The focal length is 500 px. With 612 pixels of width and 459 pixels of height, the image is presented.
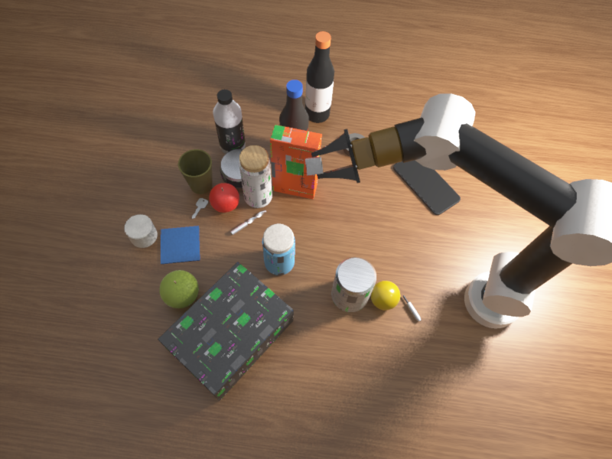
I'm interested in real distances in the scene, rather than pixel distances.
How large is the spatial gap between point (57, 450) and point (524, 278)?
0.836m

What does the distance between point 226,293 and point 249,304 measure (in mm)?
48

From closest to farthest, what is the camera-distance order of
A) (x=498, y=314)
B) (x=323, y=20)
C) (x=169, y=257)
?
(x=498, y=314)
(x=169, y=257)
(x=323, y=20)

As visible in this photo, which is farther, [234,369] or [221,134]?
[221,134]

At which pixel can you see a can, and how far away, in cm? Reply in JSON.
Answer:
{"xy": [353, 284], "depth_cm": 89.5}

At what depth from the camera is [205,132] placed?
1.168 metres

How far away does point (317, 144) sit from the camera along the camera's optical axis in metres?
0.936

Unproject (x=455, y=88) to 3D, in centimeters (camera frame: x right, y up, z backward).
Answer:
(37.2, 35.1, -125.2)

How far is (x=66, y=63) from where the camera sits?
4.096ft

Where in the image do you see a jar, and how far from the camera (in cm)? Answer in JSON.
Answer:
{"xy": [278, 249], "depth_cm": 91.0}

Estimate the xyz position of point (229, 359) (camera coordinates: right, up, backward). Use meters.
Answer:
(-0.131, -0.224, -0.868)

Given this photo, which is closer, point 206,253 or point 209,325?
point 209,325

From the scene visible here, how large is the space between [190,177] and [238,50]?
449 mm

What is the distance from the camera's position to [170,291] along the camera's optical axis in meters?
0.927

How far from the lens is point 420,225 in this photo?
1.077 metres

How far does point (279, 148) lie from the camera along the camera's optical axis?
956 mm

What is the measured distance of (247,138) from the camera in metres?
1.165

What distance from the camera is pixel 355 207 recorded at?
1.091 m

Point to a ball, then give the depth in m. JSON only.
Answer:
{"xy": [385, 295], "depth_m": 0.946}

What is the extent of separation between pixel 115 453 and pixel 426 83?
3.449 feet
